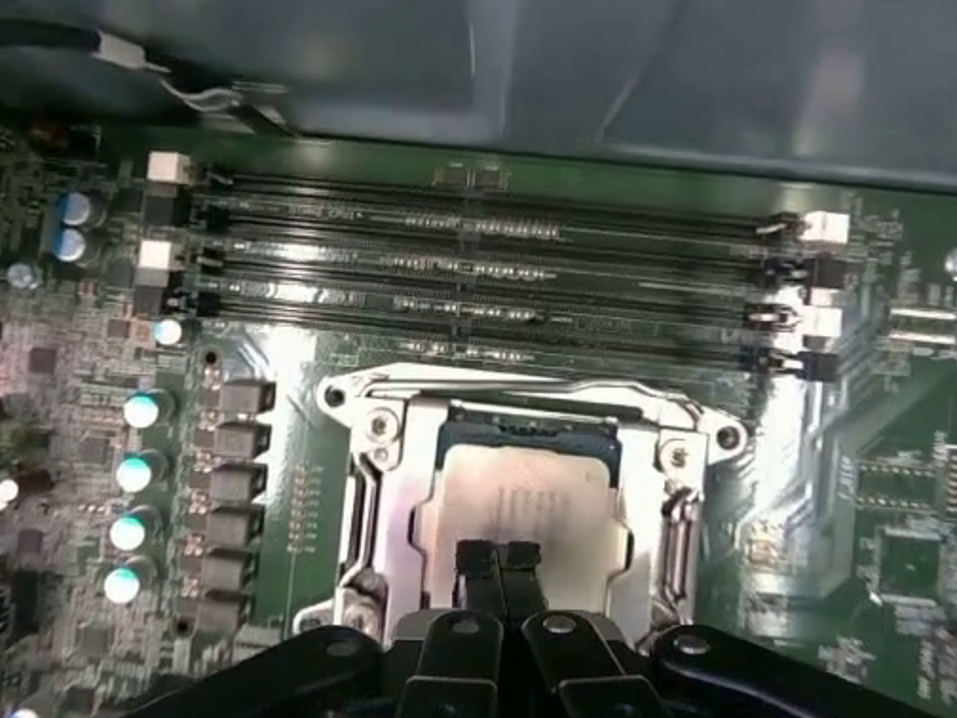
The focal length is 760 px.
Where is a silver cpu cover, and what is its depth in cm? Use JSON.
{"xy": [606, 489], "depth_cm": 17.2}
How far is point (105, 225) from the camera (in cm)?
18.8
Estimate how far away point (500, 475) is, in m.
0.173
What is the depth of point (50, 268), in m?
0.188
